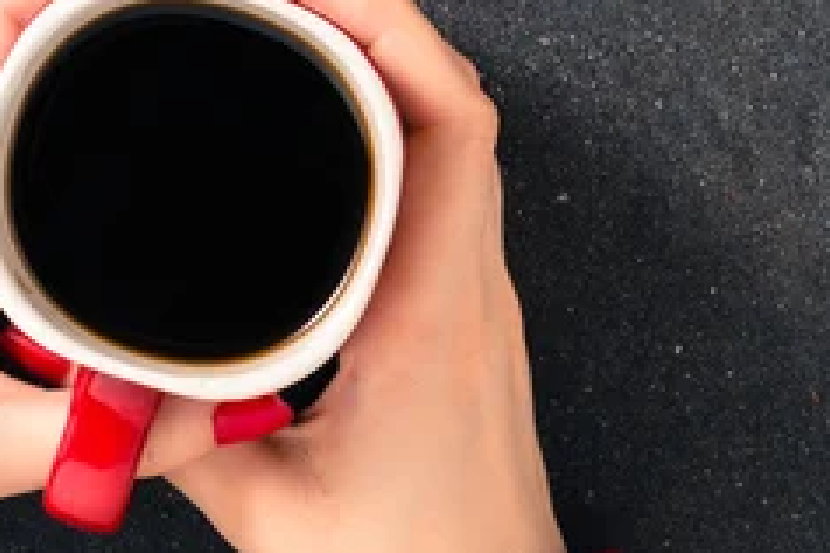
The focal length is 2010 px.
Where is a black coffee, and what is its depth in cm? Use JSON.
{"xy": [187, 183], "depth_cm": 43.4}
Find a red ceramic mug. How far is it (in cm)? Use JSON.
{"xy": [96, 351], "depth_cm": 39.8}
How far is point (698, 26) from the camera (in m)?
0.59
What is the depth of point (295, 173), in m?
0.43
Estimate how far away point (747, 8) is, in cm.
58.7
